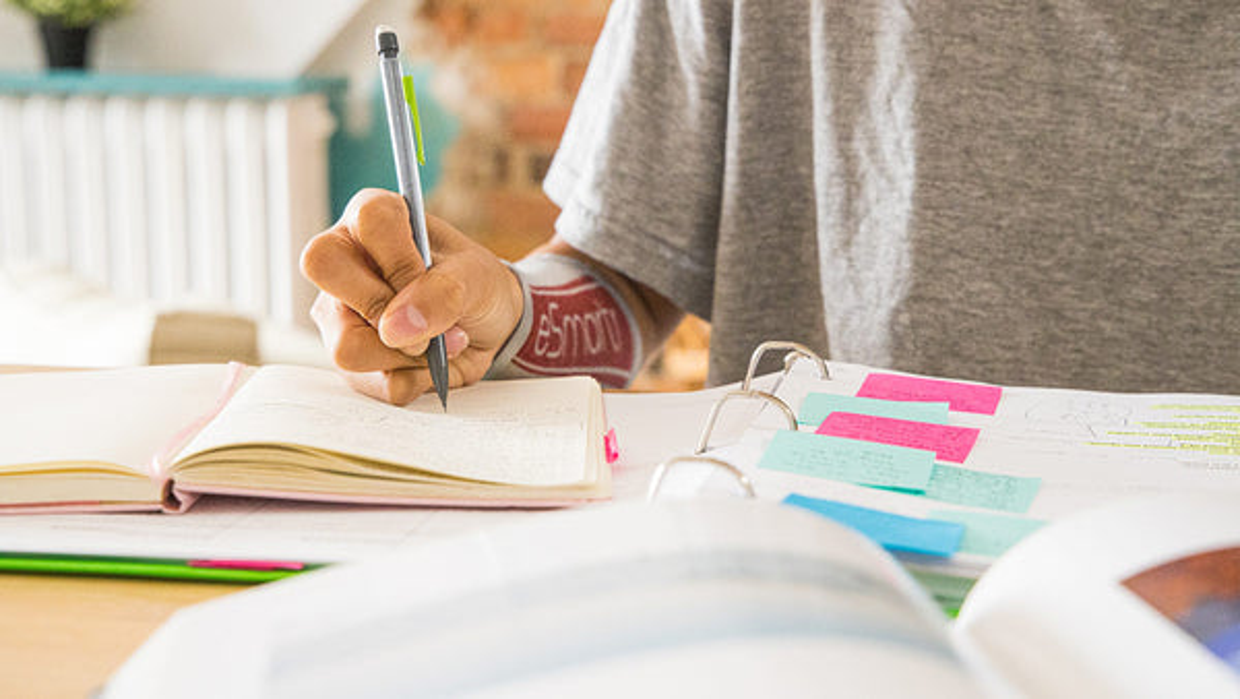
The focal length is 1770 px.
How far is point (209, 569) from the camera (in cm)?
53.2
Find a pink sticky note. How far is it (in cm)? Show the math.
Position in the image: (904, 435)
Opposite edges: (823, 422), (974, 443)
Size in pixels = √((974 − 823)² + (443 − 422)²) = 152 px
Actual size ≈ 5.1 cm
Distance from the camera = focal length × actual size / size in pixels = 1770 × 5.1 / 152 = 59.4 cm
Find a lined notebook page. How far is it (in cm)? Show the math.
Position in the image: (422, 429)
Opposite edges: (224, 412), (600, 429)
Size in pixels = √((600 − 224)² + (429 − 412)²) = 376 px
Actual size ≈ 13.0 cm
Distance from the camera = focal length × actual size / size in pixels = 1770 × 13.0 / 376 = 61.2 cm
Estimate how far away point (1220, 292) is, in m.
0.823
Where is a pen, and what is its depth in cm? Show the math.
Position in the image: (408, 174)
Opposite edges: (383, 25), (445, 410)
Size in pixels = √((445 − 383)² + (410 − 25)²) = 390 px
Actual size ≈ 14.9 cm
Distance from the camera = focal length × actual size / size in pixels = 1770 × 14.9 / 390 = 67.6 cm
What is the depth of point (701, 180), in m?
0.905
